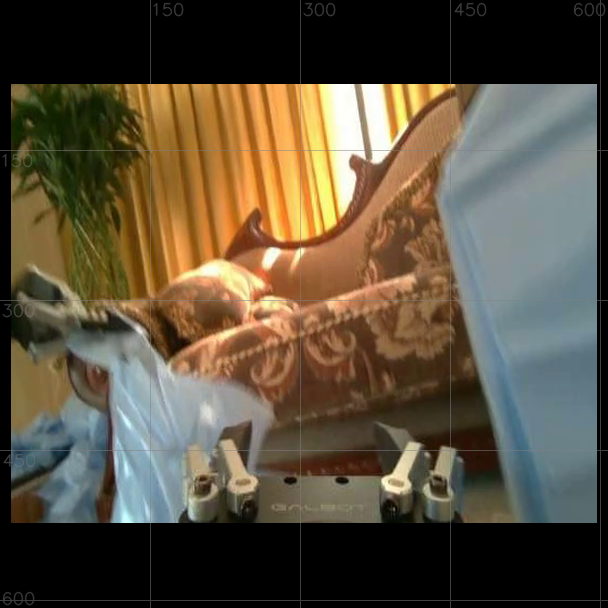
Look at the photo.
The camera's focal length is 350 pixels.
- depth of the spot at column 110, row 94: 2.08 meters.
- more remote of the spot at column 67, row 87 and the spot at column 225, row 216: The spot at column 225, row 216.
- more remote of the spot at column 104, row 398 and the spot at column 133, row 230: The spot at column 133, row 230.
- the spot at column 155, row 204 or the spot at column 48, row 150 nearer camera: The spot at column 48, row 150.
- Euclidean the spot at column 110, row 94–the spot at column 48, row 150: 0.46 meters.
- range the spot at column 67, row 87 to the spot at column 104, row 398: 1.59 meters.
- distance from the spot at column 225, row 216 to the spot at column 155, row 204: 0.55 meters.
